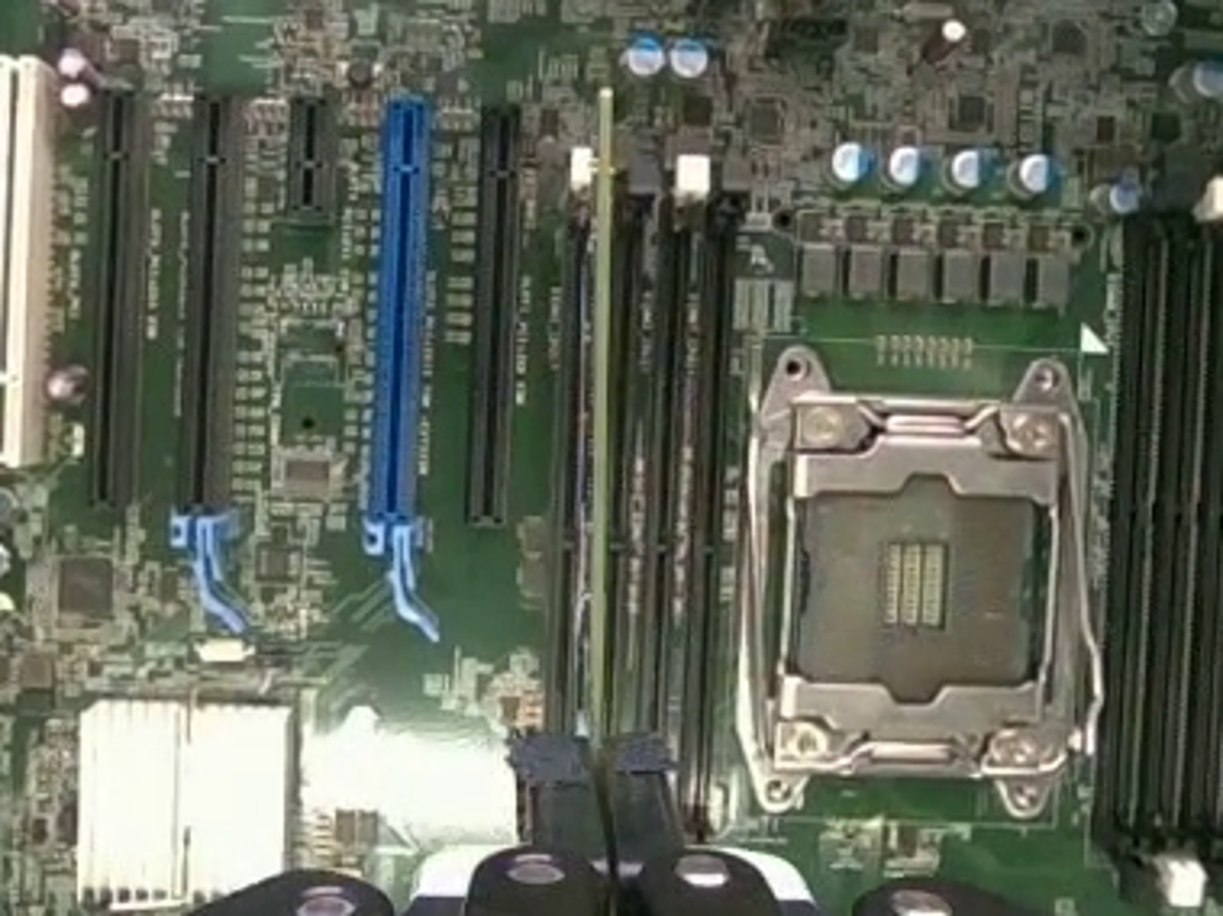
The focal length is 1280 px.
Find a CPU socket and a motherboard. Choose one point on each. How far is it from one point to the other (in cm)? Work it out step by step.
CPU socket: at (918, 637), depth ≈ 28.1 cm
Motherboard: at (453, 337), depth ≈ 28.0 cm
Offset in the image plane ≈ 12.2 cm
Depth offset = 28.1 - 28.0 = 0.1 cm
Total distance = √(offset in the image plane² + depth offset²) = √(12.2² + 0.1²) = 12.2 cm
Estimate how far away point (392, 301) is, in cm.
27.3
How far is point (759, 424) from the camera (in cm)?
27.9
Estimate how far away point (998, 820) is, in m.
0.285
